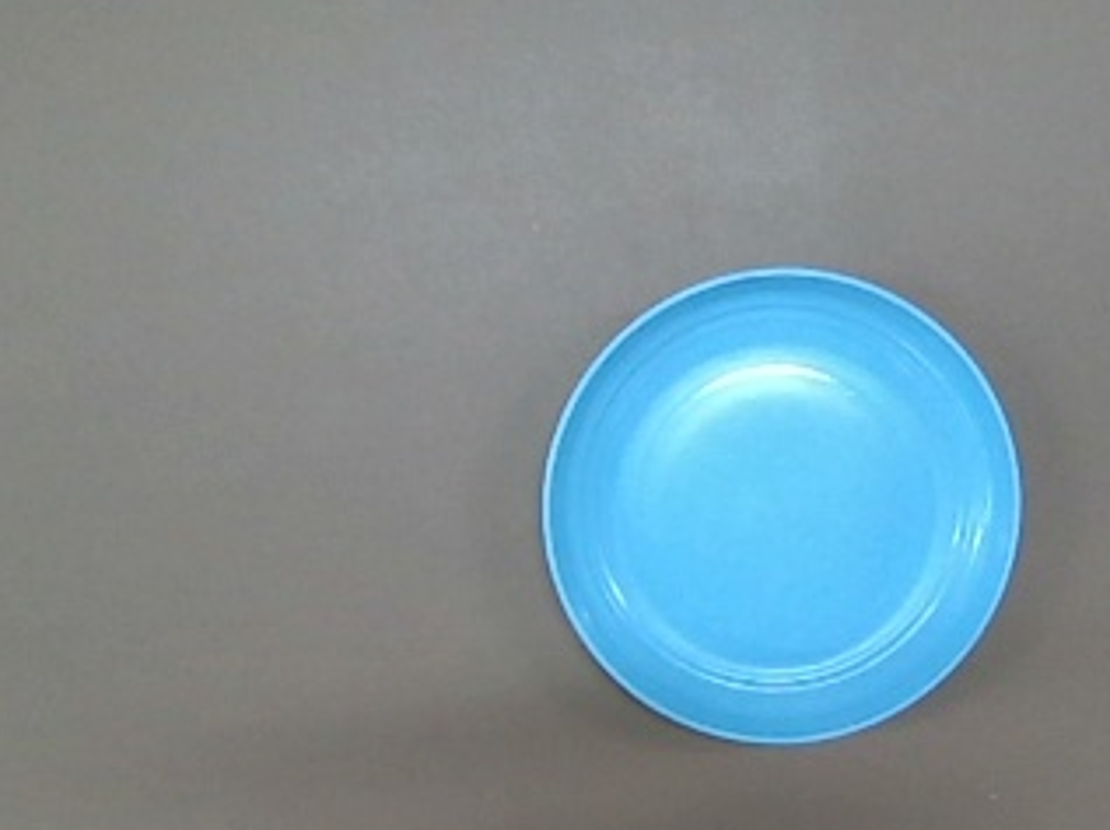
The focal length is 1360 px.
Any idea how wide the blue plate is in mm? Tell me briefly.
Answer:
197 millimetres
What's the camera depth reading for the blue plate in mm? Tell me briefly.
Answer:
That's 577 millimetres.
